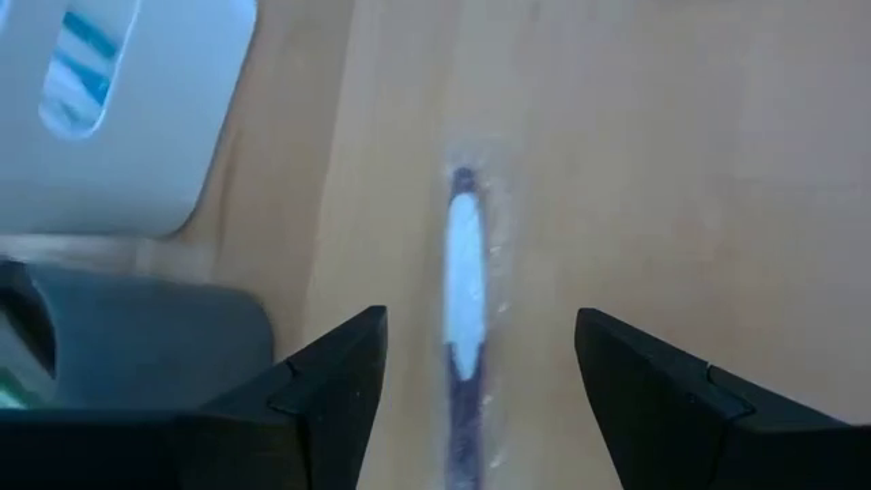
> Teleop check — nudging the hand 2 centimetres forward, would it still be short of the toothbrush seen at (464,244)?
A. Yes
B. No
A
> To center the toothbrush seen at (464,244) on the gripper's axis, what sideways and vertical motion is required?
left 0.2 centimetres, up 0.5 centimetres
